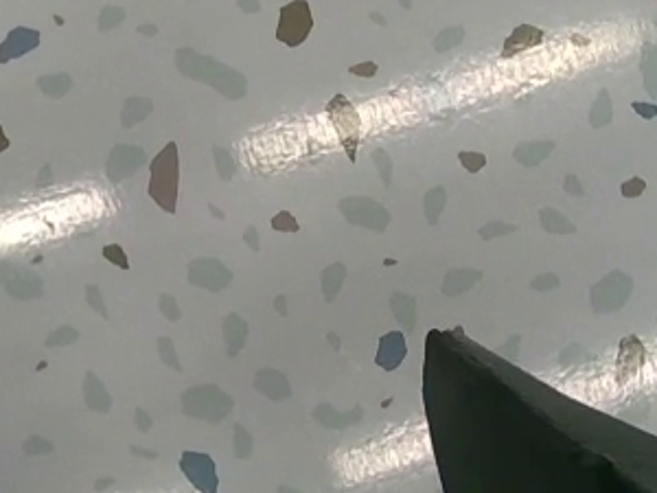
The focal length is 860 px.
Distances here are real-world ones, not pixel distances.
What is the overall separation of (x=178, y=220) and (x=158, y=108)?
0.04m

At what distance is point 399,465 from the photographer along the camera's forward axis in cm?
34.7

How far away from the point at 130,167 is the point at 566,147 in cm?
17.4

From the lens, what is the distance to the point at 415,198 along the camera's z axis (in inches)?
13.59

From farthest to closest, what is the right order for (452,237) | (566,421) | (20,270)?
(452,237) > (20,270) > (566,421)

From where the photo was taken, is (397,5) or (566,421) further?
(397,5)

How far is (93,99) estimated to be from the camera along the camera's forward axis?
326 millimetres

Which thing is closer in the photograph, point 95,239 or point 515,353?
point 95,239

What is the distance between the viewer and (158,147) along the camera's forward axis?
33.0cm

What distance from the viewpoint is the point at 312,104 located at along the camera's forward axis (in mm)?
338

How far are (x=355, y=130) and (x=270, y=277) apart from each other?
2.64 inches

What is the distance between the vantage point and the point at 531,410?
0.11 meters

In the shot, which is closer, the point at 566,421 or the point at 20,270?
the point at 566,421

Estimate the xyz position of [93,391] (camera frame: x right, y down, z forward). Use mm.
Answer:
(-93, 57, 329)

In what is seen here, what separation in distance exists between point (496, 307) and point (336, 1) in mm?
137

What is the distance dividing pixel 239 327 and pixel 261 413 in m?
0.04

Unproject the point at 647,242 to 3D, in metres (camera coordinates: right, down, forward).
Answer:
(0.126, -0.002, 0.359)

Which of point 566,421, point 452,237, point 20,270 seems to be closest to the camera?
point 566,421

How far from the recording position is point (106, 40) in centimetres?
32.6

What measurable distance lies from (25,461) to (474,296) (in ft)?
0.62

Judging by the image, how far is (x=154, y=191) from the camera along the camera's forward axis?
0.33 metres

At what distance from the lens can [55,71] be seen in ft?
1.06

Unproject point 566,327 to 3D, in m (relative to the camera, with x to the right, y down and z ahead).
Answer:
(0.093, 0.032, 0.355)
